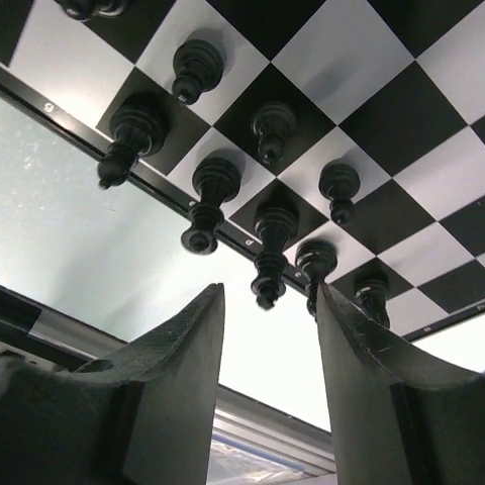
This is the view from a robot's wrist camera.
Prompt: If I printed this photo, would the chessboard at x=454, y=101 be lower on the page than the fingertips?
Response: No.

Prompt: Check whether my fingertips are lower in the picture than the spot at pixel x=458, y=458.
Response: No.

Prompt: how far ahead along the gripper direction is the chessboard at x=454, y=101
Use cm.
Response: 3.6 centimeters.

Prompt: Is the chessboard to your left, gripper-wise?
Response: No.

